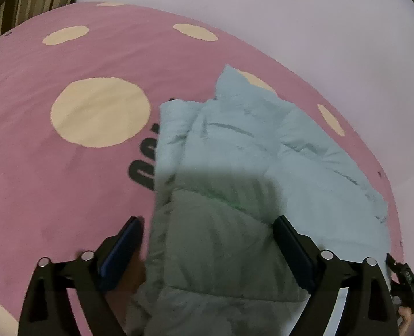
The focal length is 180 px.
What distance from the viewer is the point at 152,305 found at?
0.08m

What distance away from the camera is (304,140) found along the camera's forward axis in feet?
0.60

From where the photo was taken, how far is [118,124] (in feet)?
0.47

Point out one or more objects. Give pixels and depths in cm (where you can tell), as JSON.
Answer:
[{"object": "pink bedspread", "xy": [50, 181]}, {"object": "pale blue puffer jacket", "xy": [260, 158], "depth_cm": 15.2}]

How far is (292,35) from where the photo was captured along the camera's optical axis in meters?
0.36

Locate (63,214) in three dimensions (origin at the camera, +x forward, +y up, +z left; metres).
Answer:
(0.089, -0.031, 0.098)

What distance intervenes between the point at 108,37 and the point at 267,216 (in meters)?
0.35

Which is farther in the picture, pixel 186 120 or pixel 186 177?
pixel 186 120

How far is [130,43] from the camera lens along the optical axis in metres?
0.22

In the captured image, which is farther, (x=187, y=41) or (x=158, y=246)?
(x=187, y=41)

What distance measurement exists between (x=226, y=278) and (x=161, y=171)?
86 millimetres

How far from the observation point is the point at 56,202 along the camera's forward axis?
9.0 centimetres

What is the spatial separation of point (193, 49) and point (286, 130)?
223mm

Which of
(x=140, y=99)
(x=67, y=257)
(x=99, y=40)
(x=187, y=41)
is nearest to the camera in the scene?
(x=67, y=257)

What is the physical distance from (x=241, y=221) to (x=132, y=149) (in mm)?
101

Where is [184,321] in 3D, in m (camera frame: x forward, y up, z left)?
(0.077, -0.091, 0.013)

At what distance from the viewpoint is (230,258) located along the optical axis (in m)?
0.10

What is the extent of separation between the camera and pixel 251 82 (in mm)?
273
